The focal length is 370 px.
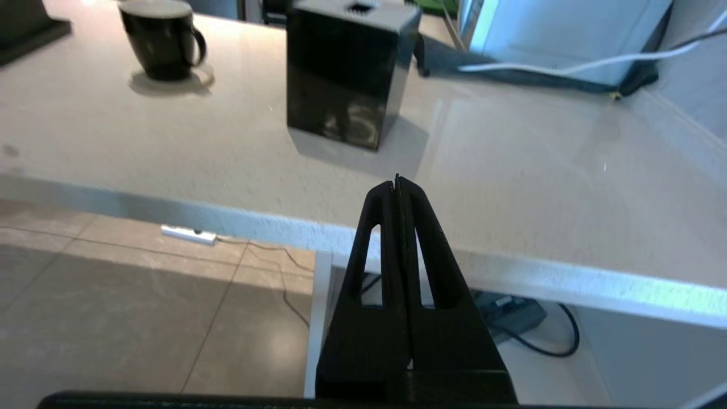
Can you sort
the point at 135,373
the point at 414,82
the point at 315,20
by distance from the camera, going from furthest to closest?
the point at 135,373 → the point at 414,82 → the point at 315,20

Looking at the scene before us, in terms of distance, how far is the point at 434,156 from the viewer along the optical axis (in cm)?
46.7

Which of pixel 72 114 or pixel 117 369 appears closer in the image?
pixel 72 114

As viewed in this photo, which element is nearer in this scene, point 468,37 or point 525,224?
point 525,224

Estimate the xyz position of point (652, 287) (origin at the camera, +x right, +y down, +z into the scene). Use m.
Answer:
(0.289, 0.082, 0.370)

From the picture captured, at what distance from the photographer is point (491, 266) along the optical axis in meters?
0.38

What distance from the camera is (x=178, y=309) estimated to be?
125.4 cm

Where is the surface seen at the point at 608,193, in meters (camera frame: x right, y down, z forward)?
(0.303, -0.016, 0.460)

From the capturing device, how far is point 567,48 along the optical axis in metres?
0.67

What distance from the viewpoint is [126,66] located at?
0.54 m

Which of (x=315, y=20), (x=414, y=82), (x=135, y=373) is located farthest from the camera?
(x=135, y=373)

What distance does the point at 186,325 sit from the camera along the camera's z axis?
121.5 cm

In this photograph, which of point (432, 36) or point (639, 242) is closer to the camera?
point (639, 242)

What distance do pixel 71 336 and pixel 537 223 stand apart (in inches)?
55.19

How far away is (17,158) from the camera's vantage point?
1.209 feet

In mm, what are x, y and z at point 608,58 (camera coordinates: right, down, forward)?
(446, -273, 674)

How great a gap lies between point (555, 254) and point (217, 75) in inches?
20.44

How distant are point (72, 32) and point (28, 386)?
103.2 centimetres

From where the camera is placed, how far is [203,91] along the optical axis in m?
0.52

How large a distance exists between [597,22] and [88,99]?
31.53 inches

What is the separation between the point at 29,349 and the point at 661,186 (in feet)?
5.31

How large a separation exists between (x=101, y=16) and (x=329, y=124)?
1.799 feet

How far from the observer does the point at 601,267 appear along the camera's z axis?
1.209 feet
